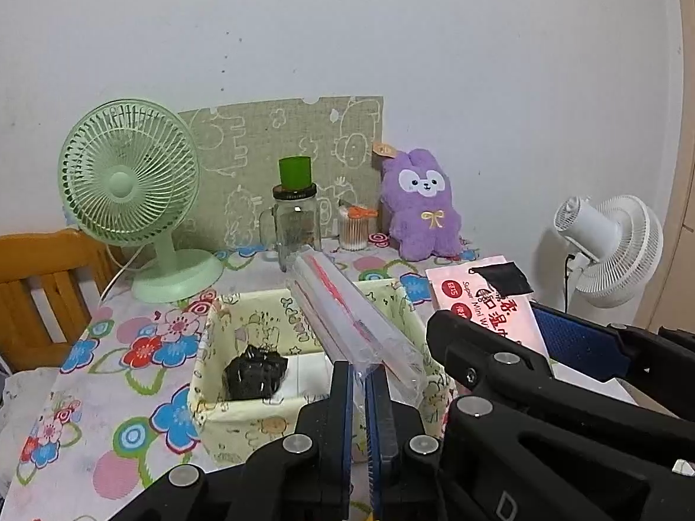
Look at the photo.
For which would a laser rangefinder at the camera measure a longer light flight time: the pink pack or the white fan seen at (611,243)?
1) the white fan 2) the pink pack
1
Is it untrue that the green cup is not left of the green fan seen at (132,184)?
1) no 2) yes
1
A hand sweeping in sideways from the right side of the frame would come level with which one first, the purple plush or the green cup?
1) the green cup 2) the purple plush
2
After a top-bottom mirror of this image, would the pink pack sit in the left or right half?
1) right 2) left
1
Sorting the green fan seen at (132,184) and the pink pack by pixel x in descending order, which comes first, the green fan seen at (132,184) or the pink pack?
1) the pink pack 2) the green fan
1
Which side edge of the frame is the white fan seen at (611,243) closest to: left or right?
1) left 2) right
2
